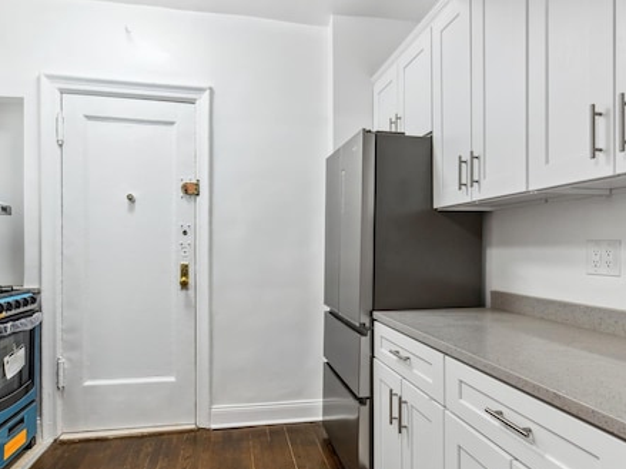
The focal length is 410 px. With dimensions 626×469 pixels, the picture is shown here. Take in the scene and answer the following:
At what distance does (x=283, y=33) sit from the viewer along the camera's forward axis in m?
2.87

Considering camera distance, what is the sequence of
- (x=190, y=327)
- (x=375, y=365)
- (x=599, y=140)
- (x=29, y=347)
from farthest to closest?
(x=190, y=327), (x=29, y=347), (x=375, y=365), (x=599, y=140)

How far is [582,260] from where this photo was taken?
5.15ft

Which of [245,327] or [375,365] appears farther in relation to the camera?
[245,327]

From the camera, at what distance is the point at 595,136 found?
3.91 ft

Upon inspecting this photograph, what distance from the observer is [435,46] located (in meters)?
2.05

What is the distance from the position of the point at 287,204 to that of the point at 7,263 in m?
1.81

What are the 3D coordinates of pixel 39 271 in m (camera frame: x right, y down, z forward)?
(-1.69, 0.23, 2.46)

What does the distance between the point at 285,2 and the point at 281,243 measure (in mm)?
1530

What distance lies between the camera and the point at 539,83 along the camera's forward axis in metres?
1.40

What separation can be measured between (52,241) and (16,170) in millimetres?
543

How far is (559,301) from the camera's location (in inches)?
65.3

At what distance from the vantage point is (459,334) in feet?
4.76

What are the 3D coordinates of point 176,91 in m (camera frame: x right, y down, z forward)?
(-0.90, -0.92, 2.69)

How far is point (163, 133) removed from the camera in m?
2.70

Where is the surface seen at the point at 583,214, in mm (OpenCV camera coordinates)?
(993, -70, 1574)

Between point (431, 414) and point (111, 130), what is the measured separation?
8.00 feet

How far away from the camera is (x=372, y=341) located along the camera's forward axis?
1.93 meters

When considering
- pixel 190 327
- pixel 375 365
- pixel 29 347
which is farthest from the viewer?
pixel 190 327

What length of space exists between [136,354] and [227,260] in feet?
2.75

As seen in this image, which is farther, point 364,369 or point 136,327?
point 136,327

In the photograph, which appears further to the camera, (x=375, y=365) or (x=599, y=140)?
(x=375, y=365)

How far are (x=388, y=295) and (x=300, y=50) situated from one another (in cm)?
188
